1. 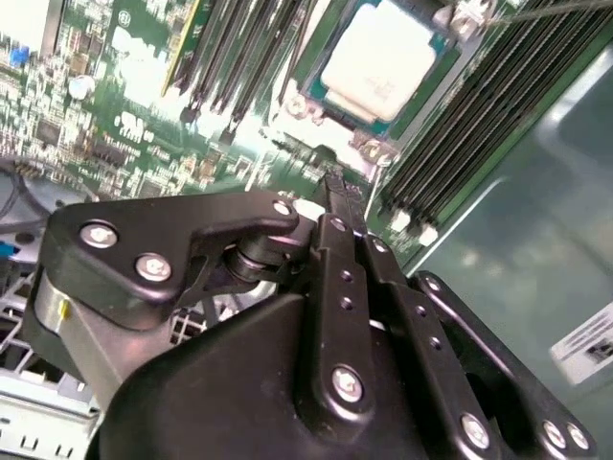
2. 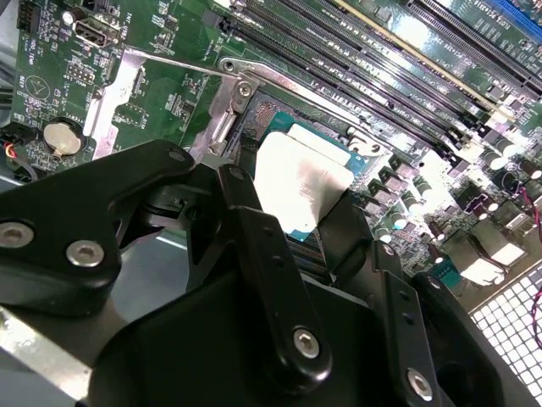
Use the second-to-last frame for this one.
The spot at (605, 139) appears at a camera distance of 6.4 inches.
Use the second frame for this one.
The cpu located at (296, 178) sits 5.7 inches from the camera.
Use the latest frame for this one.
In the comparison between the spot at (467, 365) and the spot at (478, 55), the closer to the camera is the spot at (467, 365).
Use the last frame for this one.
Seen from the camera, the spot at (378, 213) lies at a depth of 8.7 inches.
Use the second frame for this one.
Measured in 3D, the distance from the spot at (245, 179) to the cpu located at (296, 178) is 1.6 inches.
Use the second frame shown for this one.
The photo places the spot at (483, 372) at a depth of 3.3 inches.
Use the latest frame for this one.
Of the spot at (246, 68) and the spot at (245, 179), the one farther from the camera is the spot at (246, 68).
